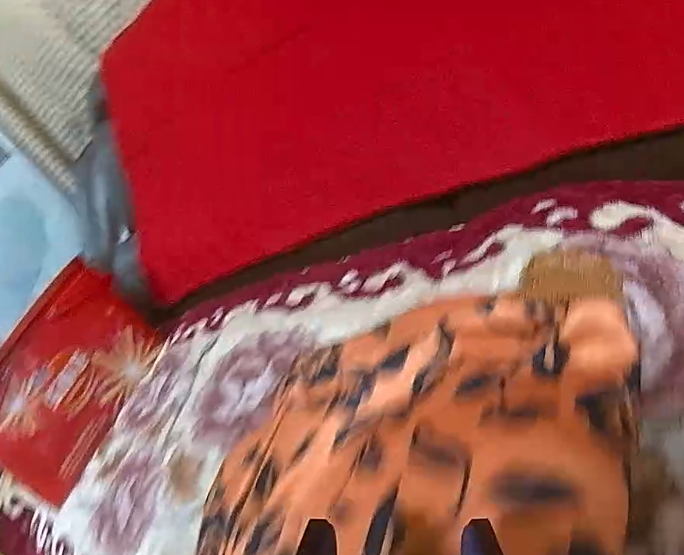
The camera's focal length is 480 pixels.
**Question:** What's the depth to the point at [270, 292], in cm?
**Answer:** The camera is 55.2 centimetres from the point at [270, 292].

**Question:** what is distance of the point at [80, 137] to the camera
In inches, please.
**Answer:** Close to 46.3 inches.

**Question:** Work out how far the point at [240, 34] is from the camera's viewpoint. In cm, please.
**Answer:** 57.7 centimetres or so.

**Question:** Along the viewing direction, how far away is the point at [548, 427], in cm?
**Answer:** 15.5 centimetres or so.

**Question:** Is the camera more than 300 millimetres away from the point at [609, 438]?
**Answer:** no

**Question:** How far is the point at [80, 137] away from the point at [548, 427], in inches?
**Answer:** Looks like 54.7 inches.

